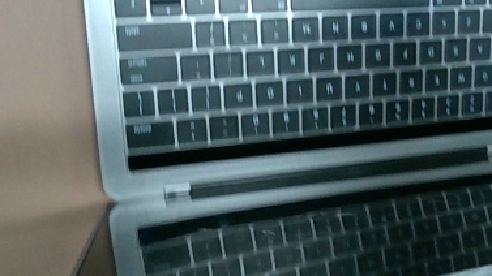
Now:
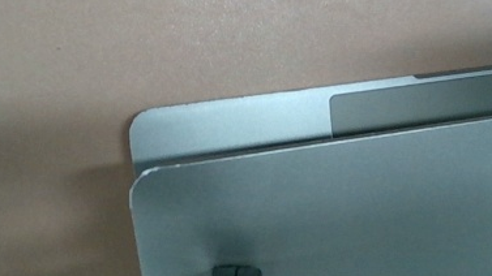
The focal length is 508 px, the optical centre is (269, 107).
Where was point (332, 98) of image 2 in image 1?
out of view
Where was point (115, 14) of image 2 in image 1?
out of view
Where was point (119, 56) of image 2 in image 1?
out of view
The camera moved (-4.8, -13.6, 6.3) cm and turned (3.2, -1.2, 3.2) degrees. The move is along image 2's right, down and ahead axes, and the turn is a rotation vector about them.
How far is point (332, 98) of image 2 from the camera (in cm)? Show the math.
Same point in image 1: out of view, so can't triangulate
Estimated depth: about 22.0 cm
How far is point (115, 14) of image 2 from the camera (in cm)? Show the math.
Same point in image 1: out of view, so can't triangulate
Estimated depth: about 19.9 cm
